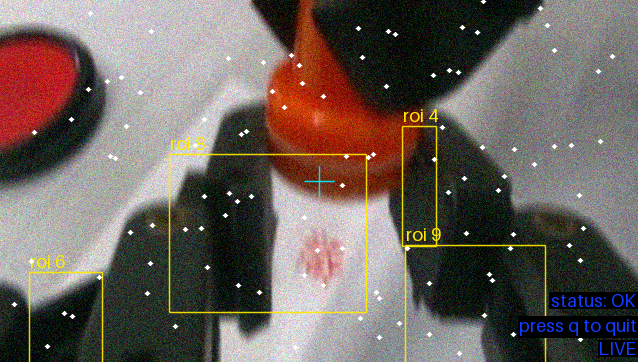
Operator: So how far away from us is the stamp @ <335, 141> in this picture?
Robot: 3 in
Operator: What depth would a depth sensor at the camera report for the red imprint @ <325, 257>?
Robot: 6 in
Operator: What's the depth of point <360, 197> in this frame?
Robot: 4 in
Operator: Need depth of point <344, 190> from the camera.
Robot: 3 in
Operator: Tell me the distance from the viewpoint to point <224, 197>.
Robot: 3 in
